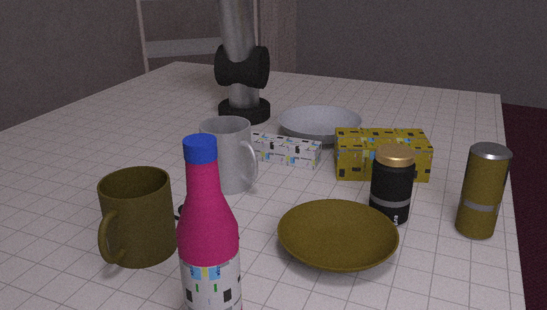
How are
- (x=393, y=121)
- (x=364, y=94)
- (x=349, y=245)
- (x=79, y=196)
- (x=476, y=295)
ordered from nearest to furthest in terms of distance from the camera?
(x=476, y=295)
(x=349, y=245)
(x=79, y=196)
(x=393, y=121)
(x=364, y=94)

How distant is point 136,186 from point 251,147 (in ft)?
0.61

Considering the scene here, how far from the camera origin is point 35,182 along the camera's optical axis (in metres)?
0.80

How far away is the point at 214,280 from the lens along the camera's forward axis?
0.42 metres

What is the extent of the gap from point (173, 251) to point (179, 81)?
858 millimetres

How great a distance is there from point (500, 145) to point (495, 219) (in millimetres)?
103

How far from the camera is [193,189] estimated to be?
0.40 meters

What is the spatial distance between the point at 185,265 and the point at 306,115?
2.176ft

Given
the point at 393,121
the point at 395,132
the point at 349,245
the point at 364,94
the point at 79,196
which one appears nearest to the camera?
the point at 349,245

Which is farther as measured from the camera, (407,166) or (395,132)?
(395,132)

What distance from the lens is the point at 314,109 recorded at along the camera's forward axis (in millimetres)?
1044

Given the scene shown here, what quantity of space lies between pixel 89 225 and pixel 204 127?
238 mm

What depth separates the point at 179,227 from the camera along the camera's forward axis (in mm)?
418

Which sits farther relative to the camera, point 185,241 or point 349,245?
point 349,245

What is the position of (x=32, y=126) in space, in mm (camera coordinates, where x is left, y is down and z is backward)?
(566, -67, -1051)

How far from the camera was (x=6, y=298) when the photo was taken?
0.54 m

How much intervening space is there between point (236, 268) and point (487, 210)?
0.37 meters

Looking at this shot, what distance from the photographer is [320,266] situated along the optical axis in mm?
542

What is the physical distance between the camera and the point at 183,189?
77.7 cm

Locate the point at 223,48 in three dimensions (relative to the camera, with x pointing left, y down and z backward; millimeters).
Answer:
(111, -238, -998)

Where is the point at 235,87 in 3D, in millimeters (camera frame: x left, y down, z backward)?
(87, -155, -1028)

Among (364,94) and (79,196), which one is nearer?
(79,196)

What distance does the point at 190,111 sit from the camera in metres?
1.13
